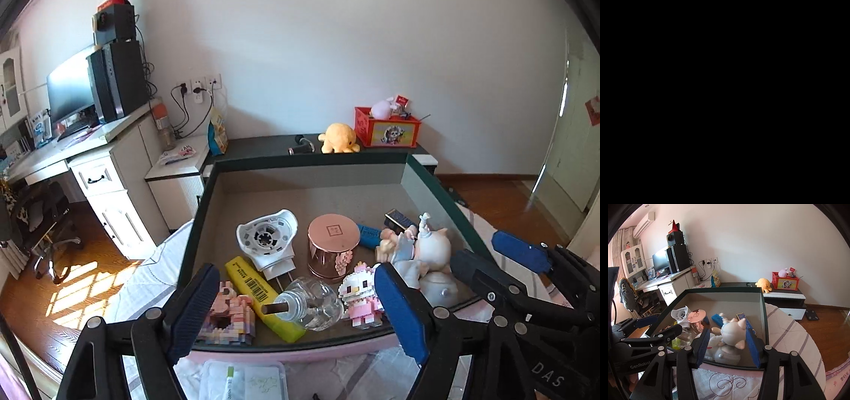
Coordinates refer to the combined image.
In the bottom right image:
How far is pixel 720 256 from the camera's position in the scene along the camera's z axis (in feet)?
3.617

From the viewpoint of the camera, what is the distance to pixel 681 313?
23.5 cm

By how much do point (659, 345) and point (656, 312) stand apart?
6.718ft

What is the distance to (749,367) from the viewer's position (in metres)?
0.103

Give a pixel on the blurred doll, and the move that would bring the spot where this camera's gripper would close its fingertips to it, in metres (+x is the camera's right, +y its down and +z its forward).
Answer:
(733, 332), offset (0.009, 0.003, 0.015)

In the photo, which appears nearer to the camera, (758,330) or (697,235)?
(758,330)

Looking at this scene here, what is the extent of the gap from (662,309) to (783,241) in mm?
2487

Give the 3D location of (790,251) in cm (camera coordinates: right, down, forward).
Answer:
(81.7, -71.9, 83.1)

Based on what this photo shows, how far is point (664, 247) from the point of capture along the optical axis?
1.111 metres

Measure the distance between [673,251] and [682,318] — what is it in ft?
3.487

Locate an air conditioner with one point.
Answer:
(644, 223)

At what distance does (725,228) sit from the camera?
86.3cm

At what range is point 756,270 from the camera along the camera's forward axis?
1.115 m

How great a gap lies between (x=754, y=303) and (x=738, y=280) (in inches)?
40.57

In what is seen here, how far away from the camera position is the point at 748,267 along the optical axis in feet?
3.675

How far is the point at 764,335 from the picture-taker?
0.502 feet

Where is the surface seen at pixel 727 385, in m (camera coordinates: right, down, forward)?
(0.000, 0.136, 0.118)

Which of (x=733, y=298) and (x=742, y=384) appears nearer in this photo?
(x=742, y=384)

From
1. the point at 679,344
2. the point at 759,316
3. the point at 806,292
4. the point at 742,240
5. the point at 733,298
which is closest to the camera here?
the point at 679,344
